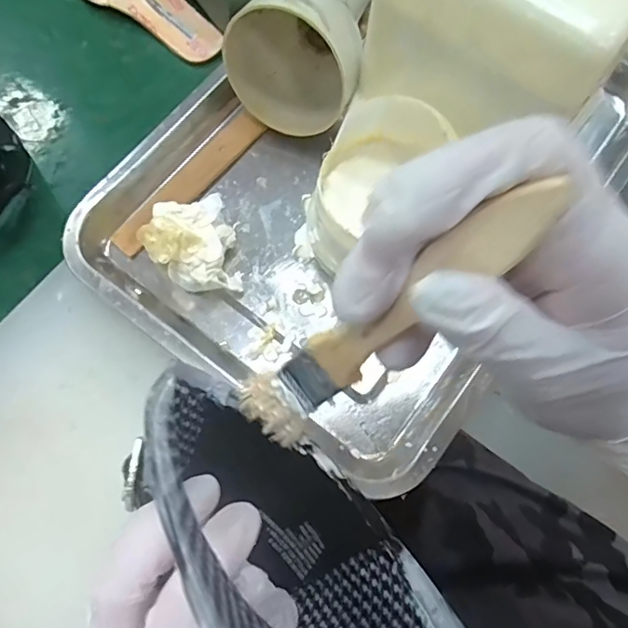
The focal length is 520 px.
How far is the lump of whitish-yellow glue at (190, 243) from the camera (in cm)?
34.4
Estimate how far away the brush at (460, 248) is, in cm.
17.0
